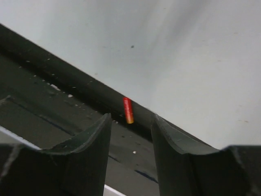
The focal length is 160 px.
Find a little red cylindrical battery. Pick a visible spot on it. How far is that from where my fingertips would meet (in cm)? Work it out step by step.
Where the fingertips would meet: pixel (131, 117), depth ≈ 14.9 cm
Little red cylindrical battery: pixel (128, 110), depth ≈ 23.3 cm
Forward = object depth - fingertip depth = 23.3 - 14.9 = 8.4 cm
Right of the fingertips ≈ -0.5 cm
Down from the fingertips ≈ -0.1 cm
Total distance = sqrt(forward^2 + right^2 + down^2) = sqrt(8.4^2 + (-0.5)^2 + (-0.1)^2) = 8.4 cm
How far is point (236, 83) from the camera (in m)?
0.20
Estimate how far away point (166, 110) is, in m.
0.22
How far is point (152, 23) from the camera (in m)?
0.19
